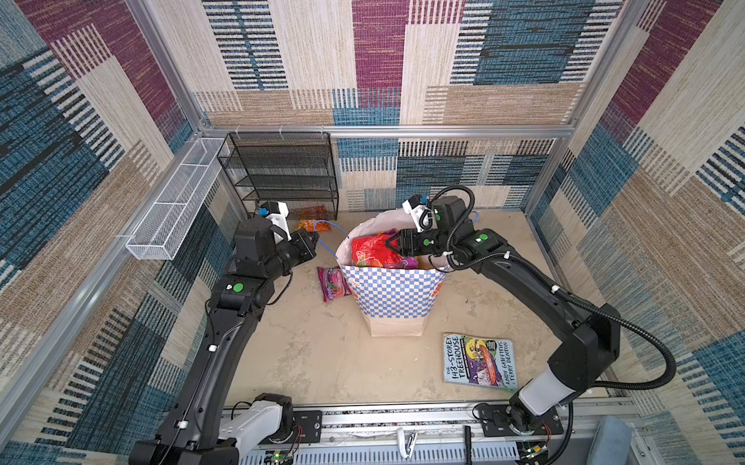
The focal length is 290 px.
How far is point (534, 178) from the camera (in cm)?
117.8
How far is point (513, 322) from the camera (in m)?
0.94
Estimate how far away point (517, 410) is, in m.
0.66
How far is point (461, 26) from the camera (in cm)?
76.4
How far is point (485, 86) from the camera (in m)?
0.89
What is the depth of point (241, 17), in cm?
73.5
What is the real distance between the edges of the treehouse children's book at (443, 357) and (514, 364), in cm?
19.7
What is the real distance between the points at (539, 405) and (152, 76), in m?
1.21
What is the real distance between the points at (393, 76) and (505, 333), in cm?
84.5
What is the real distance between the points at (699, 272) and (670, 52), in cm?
49.4
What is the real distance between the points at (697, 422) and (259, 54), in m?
1.35
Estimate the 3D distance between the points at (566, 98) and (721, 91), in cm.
40.6
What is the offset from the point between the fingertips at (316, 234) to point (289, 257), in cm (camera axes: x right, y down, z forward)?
-3.0, 5.0, -12.0
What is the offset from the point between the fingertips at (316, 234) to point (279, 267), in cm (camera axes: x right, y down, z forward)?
-4.2, 6.8, -14.5
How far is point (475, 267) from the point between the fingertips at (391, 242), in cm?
26.0
